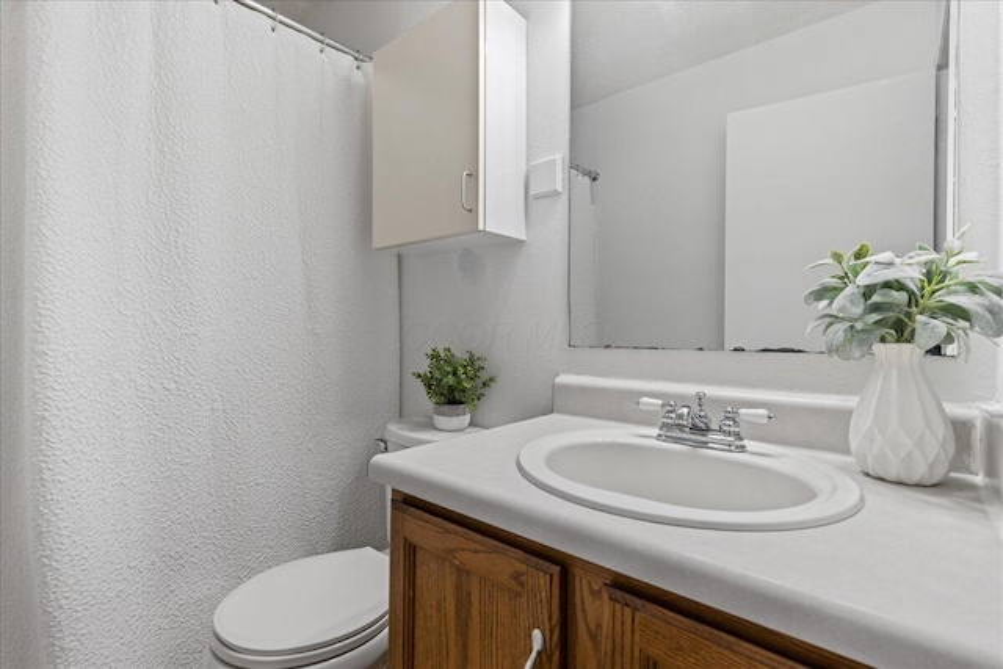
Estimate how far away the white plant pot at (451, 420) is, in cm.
130.9
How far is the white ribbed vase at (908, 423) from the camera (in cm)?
64.2
